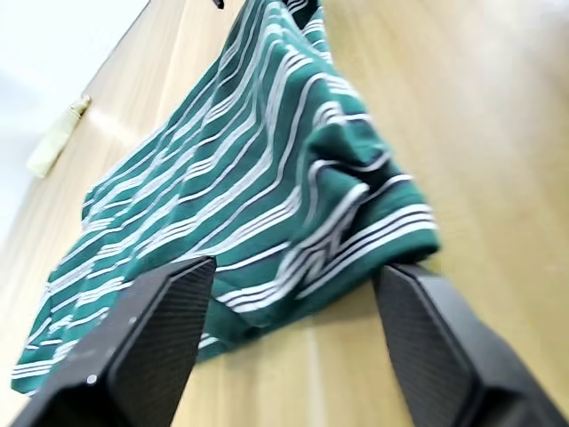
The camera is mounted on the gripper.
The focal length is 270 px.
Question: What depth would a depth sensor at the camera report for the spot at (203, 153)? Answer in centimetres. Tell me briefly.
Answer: Depth: 19.3 cm.

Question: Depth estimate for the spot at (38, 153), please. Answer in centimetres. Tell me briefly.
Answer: Depth: 56.6 cm.

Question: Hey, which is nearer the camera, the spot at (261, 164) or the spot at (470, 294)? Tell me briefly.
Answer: Going with the spot at (470, 294).

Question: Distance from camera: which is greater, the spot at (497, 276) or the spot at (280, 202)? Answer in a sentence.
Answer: The farther one is the spot at (280, 202).

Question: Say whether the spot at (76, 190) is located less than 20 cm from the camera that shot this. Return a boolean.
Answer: False

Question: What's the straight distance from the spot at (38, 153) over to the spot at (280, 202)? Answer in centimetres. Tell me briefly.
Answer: About 69.9 cm apart.

